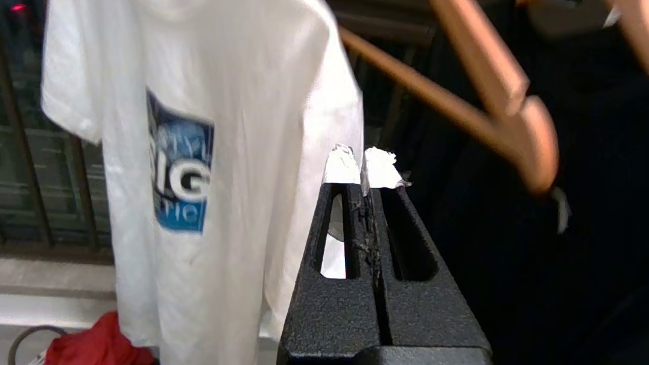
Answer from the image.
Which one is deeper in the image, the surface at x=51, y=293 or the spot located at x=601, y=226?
The surface at x=51, y=293
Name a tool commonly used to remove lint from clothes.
A lint roller
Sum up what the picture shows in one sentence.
A black gripper is in front of a hanging white T-shirt, with wooden hangers nearby and a dark area to the right.
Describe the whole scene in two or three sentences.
A white T-shirt with a blue printed graphic hangs in front of dark vertical bars, and wooden hangers are at the upper right. A black gripper with white, worn-looking tips points into the view from below. Red fabric lies at the lower left, and the right side is mostly very dark.
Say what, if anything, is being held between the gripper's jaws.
The jaws look closed together and don't appear to be holding anything.
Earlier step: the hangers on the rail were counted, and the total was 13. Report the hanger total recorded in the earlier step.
13 hangers
